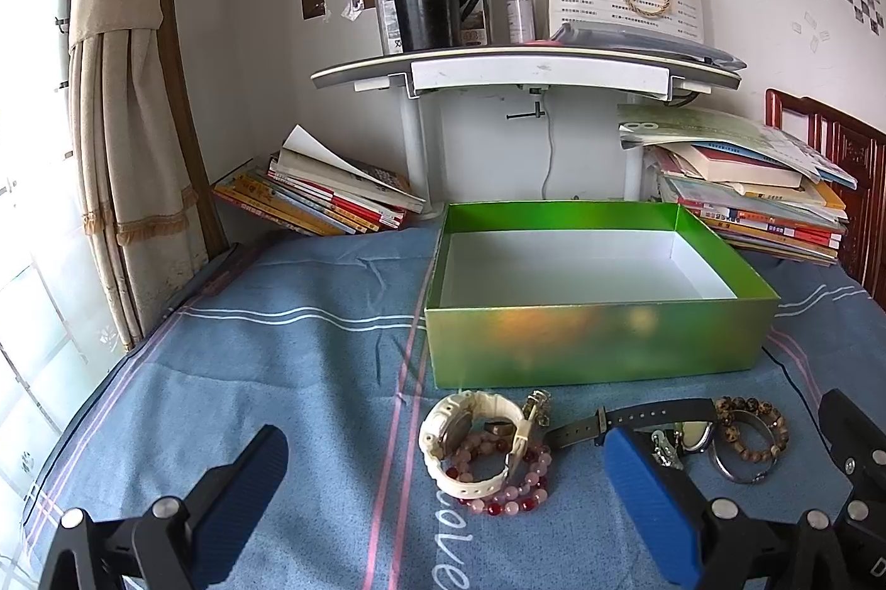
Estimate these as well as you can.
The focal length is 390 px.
### Which is the more distant of the green box and the white watch?
green box

### Does the white watch have a width larger than 3 cm?
yes

